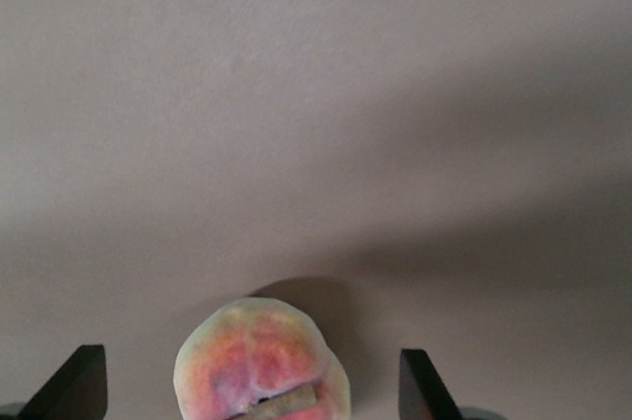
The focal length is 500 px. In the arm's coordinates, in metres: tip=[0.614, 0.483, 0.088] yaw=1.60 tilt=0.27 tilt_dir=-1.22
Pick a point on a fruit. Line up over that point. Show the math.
Fruit: pixel (258, 362)
Where the gripper would land: (311, 262)
Offset right in the image ≈ -0.009 m
Offset up in the image ≈ -0.020 m
Image right, in the arm's axes = (cos(yaw), sin(yaw)) = (cos(1.60), sin(1.60)) = (-0.029, 1.000)
Image up, in the arm's axes = (-sin(yaw), cos(yaw)) = (-1.000, -0.029)
Move = offset right · image right + offset up · image up = -0.009 · (-0.029, 1.000) + (-0.020) · (-1.000, -0.029) = (0.020, -0.008) m
New position = tip + move = (0.614, 0.483) + (0.020, -0.008) = (0.634, 0.475) m
Distance to move = √(0.020² + (-0.008)²) = 0.022 m
Lined up to begin with (within 0.02 m)? 0.022 ≥ 0.02, so no
